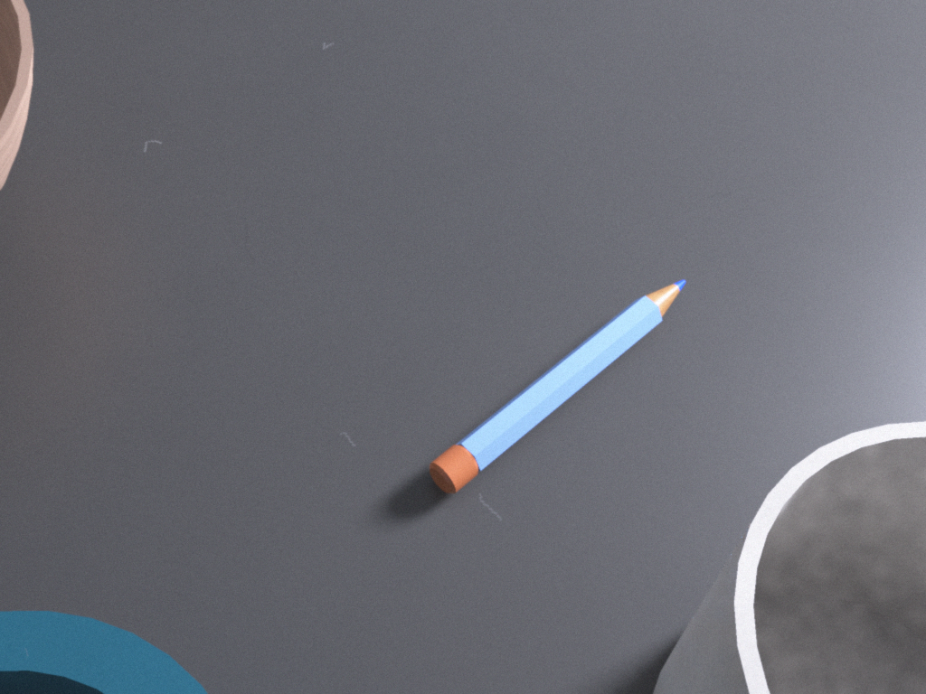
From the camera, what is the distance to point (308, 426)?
10.60 inches

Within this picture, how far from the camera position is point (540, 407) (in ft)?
0.87

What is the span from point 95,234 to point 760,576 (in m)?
0.21

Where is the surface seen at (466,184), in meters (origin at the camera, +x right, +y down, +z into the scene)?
(0.001, -0.051, 0.321)

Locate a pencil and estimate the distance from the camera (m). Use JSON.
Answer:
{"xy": [549, 390], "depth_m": 0.267}

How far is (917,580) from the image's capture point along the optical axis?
8.75 inches

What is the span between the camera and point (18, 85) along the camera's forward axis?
0.26 m

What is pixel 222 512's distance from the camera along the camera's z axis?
0.25 metres

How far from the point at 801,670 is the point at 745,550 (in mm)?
83

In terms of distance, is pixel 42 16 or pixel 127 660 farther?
pixel 42 16

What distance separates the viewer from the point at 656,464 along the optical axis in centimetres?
26.5

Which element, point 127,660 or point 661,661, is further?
point 661,661

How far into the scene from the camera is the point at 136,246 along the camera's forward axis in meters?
0.30

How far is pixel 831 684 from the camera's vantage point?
0.754ft

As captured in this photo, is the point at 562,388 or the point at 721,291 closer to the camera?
the point at 562,388

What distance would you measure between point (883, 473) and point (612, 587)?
0.08 m

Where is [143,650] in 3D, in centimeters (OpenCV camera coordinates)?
(-5.9, 5.6, 18.6)

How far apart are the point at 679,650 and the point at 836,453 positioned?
2.27 inches
